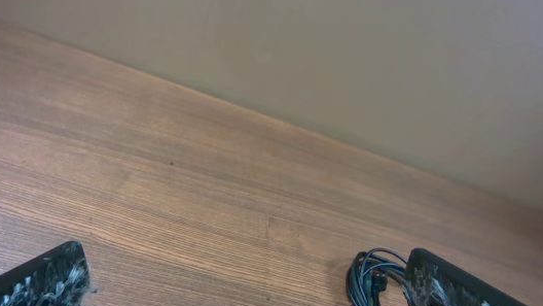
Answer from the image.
How far is the spot at 283,58 from me, looking through this camera?
About 591 mm from the camera.
What is the Euclidean distance between the spot at 283,58 and the spot at 52,24?
It comes to 404 mm.
What's the camera depth reading for the spot at 294,302?
The camera is 307 mm from the spot at 294,302.
How distant is the spot at 130,36 from the spot at 153,304?
That's roughly 470 mm.
